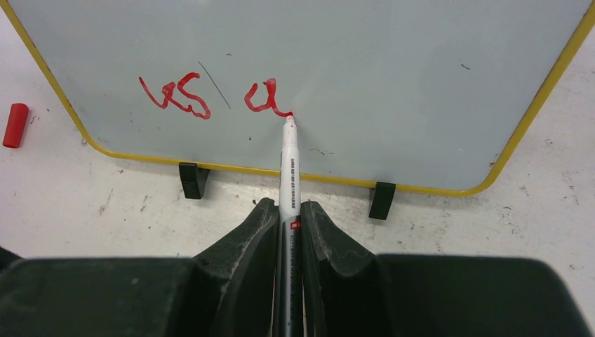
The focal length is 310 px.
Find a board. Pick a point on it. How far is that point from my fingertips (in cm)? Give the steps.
Where the fingertips would meet: at (289, 205), depth ≈ 14.9 cm
Board: at (412, 81), depth ≈ 16.0 cm
Forward = object depth - fingertip depth = 16.0 - 14.9 = 1.1 cm
Right of the fingertips ≈ 6.4 cm
Down from the fingertips ≈ -6.4 cm
Straight-line distance = sqrt(forward^2 + right^2 + down^2) = sqrt(1.1^2 + 6.4^2 + (-6.4)^2) = 9.1 cm
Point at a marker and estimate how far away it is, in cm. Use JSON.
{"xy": [288, 319], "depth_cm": 9.8}
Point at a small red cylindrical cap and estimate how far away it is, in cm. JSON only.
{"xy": [19, 109], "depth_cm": 28.5}
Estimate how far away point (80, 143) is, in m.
0.278
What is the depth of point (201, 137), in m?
0.218
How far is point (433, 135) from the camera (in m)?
0.181
